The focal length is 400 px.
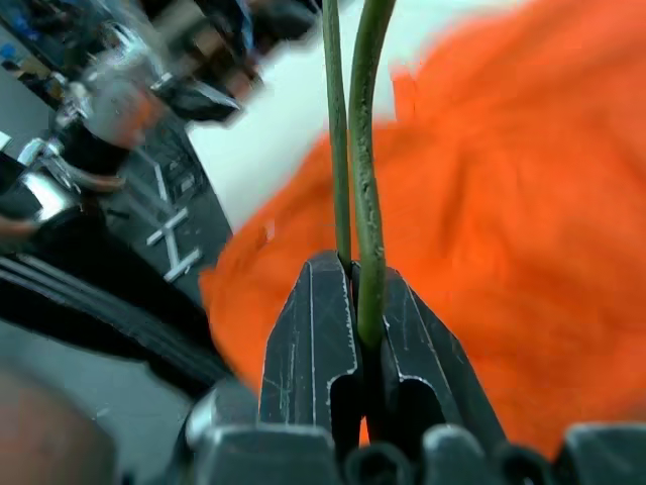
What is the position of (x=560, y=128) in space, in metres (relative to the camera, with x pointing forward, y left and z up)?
(0.257, -0.154, 0.070)

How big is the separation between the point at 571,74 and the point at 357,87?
292 millimetres

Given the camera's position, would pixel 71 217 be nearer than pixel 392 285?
No

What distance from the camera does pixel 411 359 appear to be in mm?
61

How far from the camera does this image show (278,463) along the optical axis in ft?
0.150

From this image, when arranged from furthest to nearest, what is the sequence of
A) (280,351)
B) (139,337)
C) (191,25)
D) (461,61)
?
(139,337) > (461,61) > (191,25) > (280,351)

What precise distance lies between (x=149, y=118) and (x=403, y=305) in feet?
1.061

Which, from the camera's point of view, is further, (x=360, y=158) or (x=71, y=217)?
(x=71, y=217)

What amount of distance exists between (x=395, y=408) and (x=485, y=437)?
1.3cm

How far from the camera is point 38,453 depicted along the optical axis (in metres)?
0.237

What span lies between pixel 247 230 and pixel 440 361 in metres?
0.313

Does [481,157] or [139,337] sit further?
[139,337]

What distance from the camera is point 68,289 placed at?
0.720 metres

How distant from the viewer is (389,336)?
64mm

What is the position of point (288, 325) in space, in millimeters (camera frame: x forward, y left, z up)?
(68, 5, -14)

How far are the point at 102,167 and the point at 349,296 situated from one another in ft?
1.162

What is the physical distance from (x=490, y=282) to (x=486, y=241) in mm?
29

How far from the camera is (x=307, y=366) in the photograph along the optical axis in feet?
0.195

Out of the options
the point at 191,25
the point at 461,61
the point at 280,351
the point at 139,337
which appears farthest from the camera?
the point at 139,337

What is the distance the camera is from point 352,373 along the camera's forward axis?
58mm

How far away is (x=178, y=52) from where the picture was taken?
0.265m

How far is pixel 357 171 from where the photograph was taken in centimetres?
6.6

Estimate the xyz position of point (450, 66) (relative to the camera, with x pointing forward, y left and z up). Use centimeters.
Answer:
(34.6, -11.3, 14.9)
